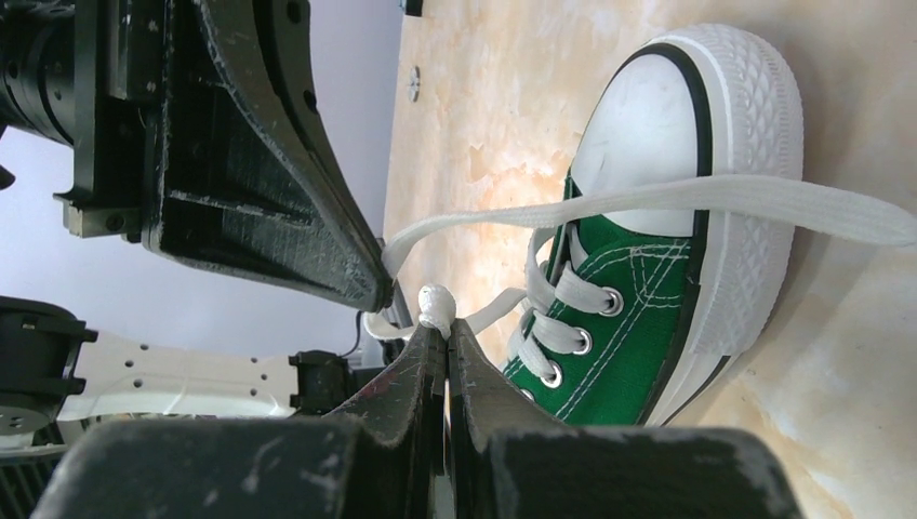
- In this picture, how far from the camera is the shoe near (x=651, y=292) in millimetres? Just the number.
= 139
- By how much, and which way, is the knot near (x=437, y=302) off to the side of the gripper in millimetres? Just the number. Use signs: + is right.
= -2
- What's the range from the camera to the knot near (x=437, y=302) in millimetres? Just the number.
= 137
